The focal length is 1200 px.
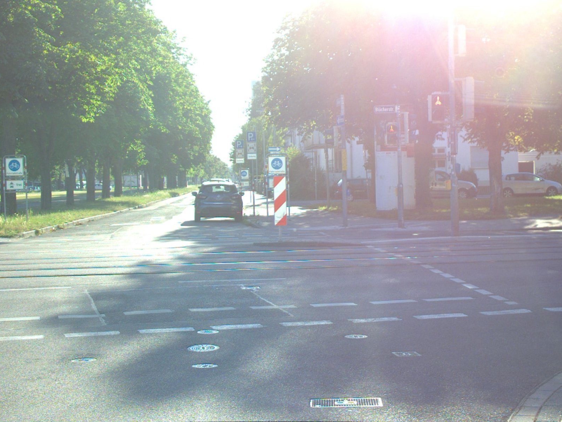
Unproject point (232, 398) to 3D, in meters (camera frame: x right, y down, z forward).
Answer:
(-0.34, 1.29, 8.36)

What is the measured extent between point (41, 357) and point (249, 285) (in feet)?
18.7

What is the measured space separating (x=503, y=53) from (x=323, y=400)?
25327 mm

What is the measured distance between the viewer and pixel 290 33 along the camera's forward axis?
188ft

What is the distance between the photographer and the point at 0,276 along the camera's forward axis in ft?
58.4

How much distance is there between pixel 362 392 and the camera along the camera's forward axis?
28.2ft

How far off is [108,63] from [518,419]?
156 ft

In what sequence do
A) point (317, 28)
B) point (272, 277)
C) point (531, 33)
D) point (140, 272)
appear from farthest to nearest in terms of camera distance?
point (317, 28), point (531, 33), point (140, 272), point (272, 277)

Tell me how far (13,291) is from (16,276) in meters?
2.09

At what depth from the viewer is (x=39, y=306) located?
1399cm

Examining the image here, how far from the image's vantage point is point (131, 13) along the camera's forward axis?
5042cm

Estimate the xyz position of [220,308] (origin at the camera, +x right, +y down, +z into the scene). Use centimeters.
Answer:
(-67, 108, 1341)

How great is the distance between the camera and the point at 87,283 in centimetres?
1648

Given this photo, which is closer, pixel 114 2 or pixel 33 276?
pixel 33 276

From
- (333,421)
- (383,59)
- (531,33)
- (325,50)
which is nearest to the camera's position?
(333,421)

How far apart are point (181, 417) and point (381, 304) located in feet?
20.1

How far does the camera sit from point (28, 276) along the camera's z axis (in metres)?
17.9

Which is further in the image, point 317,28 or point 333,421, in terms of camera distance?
point 317,28

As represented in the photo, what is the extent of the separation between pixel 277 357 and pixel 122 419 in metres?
2.66

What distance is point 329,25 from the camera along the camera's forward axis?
46.3 meters

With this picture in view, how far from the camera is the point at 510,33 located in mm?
32755

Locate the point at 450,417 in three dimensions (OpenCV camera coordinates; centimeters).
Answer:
(109, 131, 773)
